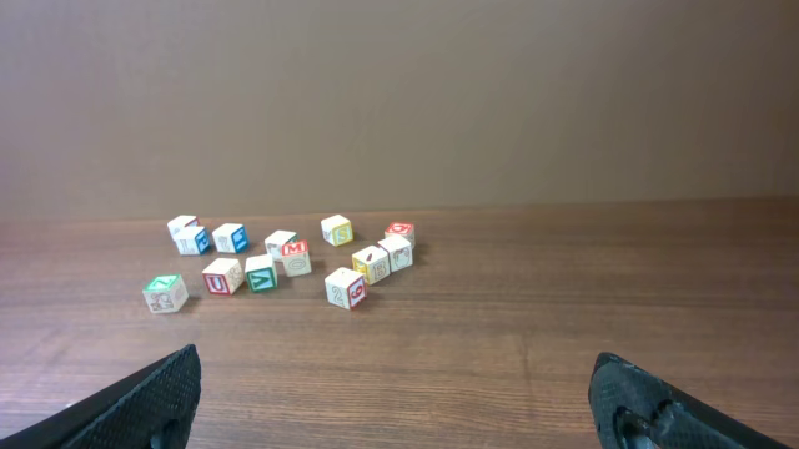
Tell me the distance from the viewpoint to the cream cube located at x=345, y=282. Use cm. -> ~41.5 centimeters
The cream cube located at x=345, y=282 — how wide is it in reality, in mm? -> ~44 millimeters
